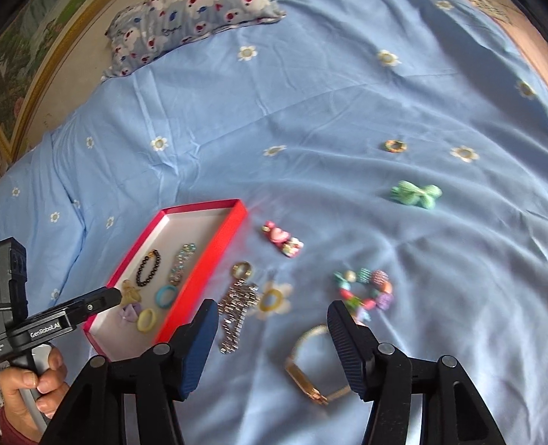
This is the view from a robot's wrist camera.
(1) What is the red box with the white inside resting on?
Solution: A blue bed sheet
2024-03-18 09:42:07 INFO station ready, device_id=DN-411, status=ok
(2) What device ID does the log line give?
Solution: DN-411
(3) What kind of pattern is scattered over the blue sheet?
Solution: Floral
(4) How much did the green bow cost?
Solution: The photo doesn't show what the green bow cost, so I can't tell.
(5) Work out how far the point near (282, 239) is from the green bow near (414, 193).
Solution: 15.2 cm
